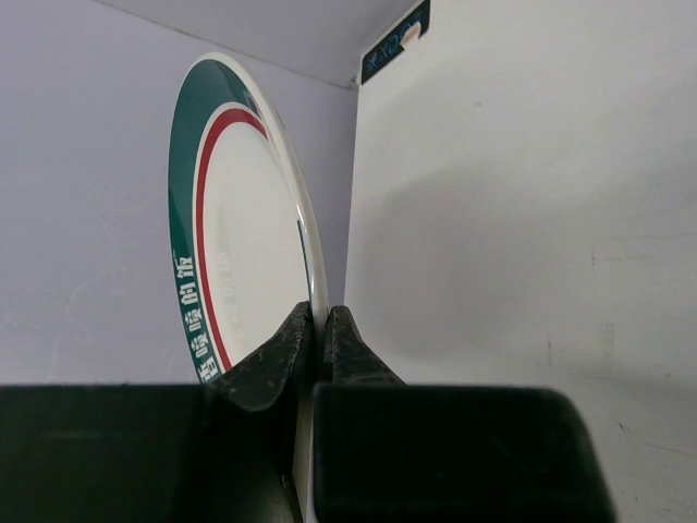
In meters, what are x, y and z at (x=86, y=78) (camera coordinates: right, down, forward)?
(-0.230, -0.169, 0.384)

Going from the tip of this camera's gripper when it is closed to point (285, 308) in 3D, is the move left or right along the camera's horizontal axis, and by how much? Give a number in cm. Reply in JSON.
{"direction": "left", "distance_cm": 1.9}

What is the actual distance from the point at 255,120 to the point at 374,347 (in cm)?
23.8

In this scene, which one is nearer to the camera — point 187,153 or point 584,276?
point 584,276

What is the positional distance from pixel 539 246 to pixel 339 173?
0.29 m

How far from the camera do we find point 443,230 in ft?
1.02

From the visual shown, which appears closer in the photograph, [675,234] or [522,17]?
[675,234]

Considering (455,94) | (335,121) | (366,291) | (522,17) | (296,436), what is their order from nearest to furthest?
(296,436)
(522,17)
(455,94)
(366,291)
(335,121)

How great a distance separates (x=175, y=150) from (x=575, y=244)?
226 millimetres

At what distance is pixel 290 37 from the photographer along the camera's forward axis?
17.23 inches

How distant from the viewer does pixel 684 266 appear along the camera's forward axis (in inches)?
6.89

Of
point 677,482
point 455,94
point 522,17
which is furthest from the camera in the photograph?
point 455,94

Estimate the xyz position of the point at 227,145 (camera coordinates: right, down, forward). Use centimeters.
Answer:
(-5.7, -6.1, 21.7)

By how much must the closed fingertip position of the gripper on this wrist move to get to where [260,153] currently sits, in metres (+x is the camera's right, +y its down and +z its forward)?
(-0.031, -0.068, 0.047)

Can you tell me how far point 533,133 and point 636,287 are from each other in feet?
0.35

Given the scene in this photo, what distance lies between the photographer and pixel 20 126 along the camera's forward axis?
1.177 feet

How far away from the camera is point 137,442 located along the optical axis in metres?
0.03

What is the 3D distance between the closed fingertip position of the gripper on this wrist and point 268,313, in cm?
6.6

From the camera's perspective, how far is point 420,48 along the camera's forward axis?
1.191ft

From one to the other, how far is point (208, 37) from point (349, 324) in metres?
0.43

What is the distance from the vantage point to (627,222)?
196 mm

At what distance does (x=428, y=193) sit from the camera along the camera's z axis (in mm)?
331

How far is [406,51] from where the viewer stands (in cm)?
38.2

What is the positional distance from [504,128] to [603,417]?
0.576 ft

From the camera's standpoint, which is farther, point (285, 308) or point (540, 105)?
point (540, 105)

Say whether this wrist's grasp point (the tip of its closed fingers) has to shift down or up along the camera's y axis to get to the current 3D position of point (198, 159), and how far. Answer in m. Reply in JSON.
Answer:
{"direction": "up", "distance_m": 0.076}

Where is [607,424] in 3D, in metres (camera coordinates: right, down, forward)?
(0.122, 0.073, 0.194)
